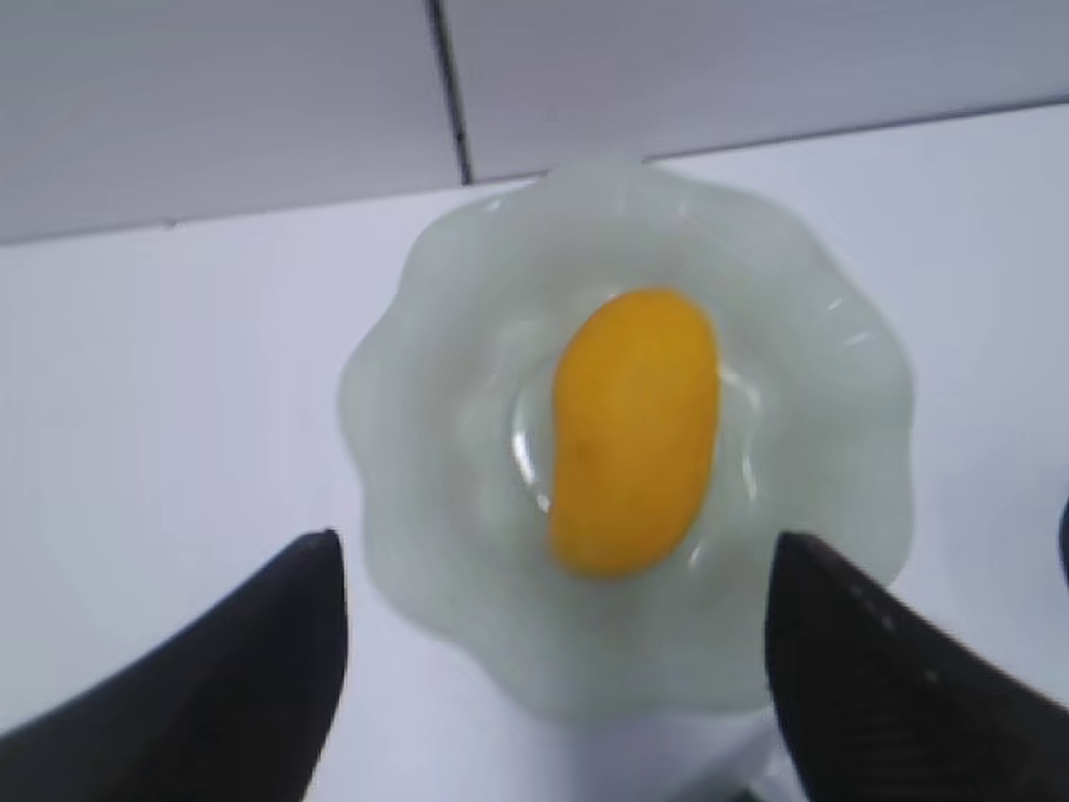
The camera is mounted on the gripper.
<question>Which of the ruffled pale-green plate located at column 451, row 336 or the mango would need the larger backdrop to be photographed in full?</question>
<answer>the ruffled pale-green plate</answer>
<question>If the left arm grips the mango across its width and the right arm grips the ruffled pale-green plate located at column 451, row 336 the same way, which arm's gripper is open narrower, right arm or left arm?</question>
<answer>left arm</answer>
